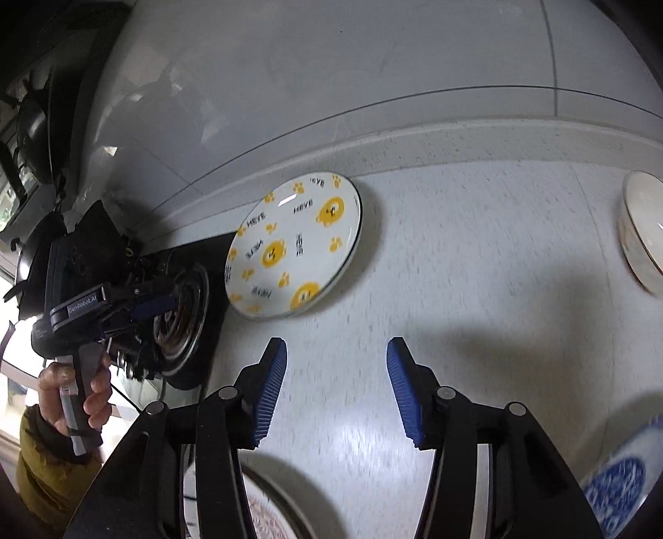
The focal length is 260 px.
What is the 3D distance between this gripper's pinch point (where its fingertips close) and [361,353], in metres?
0.087

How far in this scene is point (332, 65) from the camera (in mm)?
191

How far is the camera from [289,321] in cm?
26.6

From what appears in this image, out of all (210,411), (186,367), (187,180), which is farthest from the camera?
(187,180)

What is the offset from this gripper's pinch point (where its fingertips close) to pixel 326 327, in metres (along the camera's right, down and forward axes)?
(-0.008, 0.009, 0.110)

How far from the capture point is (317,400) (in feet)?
0.682

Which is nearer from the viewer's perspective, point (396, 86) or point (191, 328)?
point (396, 86)

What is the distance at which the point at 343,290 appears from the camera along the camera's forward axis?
25.0 cm

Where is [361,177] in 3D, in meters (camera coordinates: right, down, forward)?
(0.038, -0.135, 0.317)

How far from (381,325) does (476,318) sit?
0.265 ft

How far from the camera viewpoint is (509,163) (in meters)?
0.211

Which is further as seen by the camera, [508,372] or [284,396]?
[284,396]

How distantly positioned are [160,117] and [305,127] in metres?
0.259

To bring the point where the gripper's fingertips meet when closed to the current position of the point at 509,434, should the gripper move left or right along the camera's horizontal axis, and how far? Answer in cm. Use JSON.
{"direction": "right", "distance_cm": 5.3}

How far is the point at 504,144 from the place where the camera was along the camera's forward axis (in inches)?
7.82

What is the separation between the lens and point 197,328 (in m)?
0.339

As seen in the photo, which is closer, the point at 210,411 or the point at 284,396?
the point at 210,411

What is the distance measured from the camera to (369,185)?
11.92 inches

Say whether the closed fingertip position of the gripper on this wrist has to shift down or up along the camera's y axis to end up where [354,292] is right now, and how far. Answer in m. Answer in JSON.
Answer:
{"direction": "up", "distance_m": 0.024}

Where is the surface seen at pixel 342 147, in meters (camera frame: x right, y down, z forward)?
(0.012, -0.164, 0.288)

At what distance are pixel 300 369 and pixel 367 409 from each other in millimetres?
79

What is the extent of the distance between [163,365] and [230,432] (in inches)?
15.62

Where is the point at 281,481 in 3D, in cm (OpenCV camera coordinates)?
(-4.9, 19.0, 18.0)

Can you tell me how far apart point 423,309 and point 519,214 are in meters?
0.132

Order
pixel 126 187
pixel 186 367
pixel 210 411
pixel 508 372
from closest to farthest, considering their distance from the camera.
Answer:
pixel 210 411
pixel 508 372
pixel 186 367
pixel 126 187

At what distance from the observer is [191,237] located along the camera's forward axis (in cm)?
53.7

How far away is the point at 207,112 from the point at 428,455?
1.509 ft
